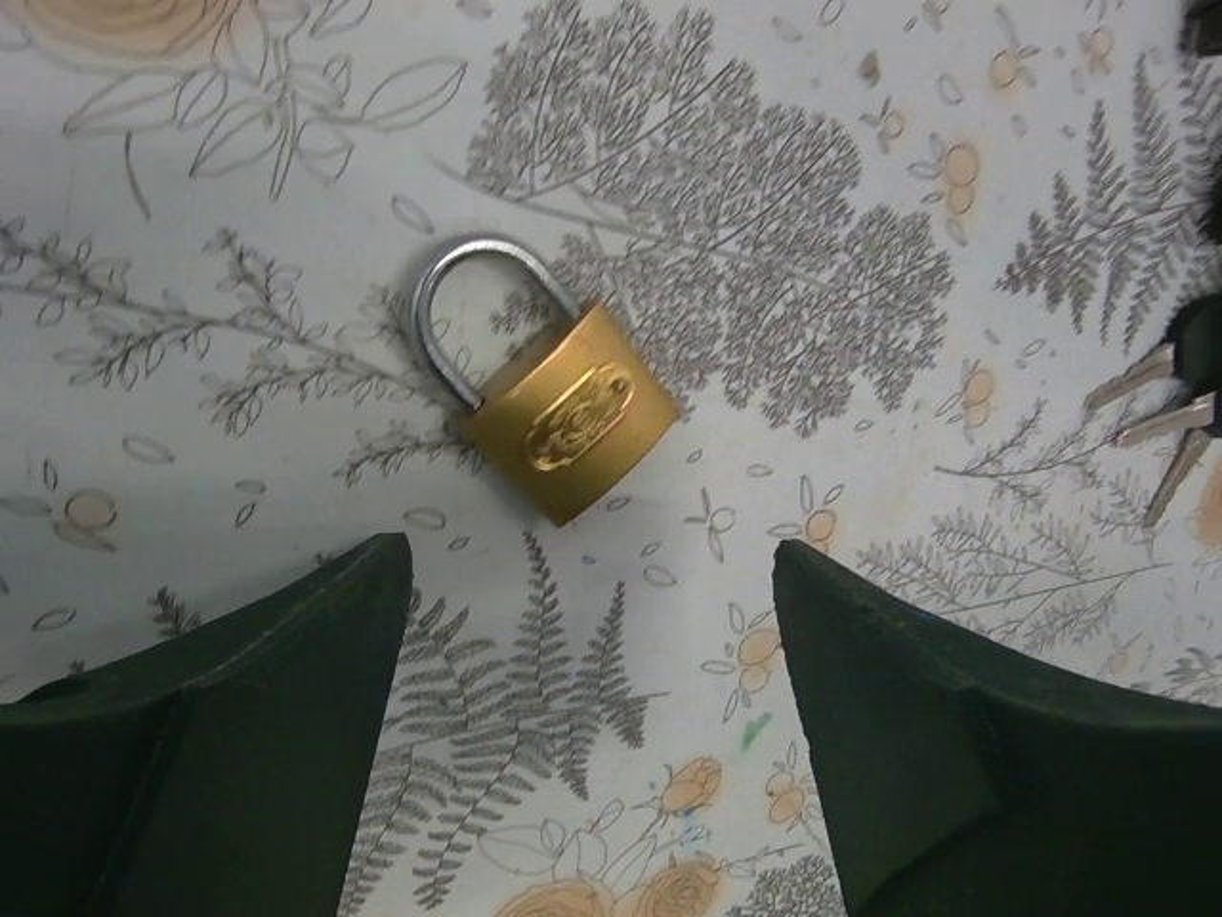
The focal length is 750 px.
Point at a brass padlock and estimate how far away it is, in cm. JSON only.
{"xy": [569, 409], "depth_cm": 14.6}
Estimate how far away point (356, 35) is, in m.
0.125
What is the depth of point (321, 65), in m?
0.124
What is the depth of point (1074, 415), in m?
0.227
